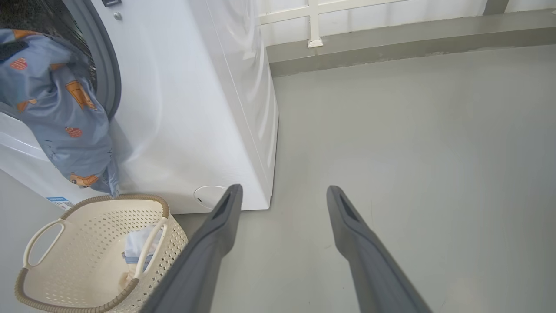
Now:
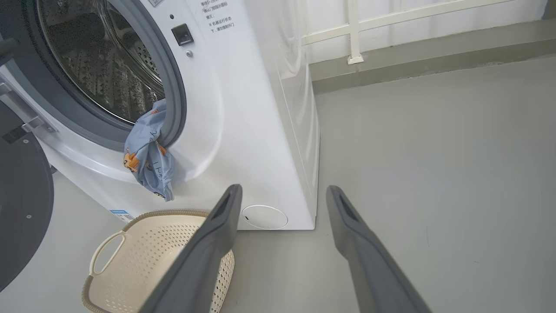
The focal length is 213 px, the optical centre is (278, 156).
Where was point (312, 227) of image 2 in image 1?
[266, 206]
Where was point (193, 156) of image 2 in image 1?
[131, 136]
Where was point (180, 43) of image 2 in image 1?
[106, 4]
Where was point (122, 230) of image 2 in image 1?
[61, 218]
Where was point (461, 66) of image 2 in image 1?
[411, 55]
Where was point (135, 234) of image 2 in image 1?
[77, 222]
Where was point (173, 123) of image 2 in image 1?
[107, 97]
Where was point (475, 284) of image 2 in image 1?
[409, 250]
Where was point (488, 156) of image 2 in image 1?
[427, 137]
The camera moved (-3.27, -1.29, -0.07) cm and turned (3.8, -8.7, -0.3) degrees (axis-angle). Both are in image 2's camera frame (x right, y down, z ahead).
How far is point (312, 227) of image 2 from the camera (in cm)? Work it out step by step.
In image 1: (266, 206)
Lens distortion: small
With the camera's turn undone = (266, 206) rotated by (-3.8, 8.7, 0.3) degrees = (298, 221)
Shift in x = 298 - 312 = -14 px
Pixels from centre = 298 - 278 = 20 px
Depth = (focal length * move right - pixels from centre * move ahead) / shift = (213 * (-3.27) - 20 * (-0.07)) / (-14) = (-696.51 - (-1.4)) / (-14) = -695.11 / (-14) = 49.7 cm
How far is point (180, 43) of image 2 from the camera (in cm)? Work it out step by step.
In image 1: (106, 4)
Lens distortion: too large to triangulate
Depth: about 27.0 cm
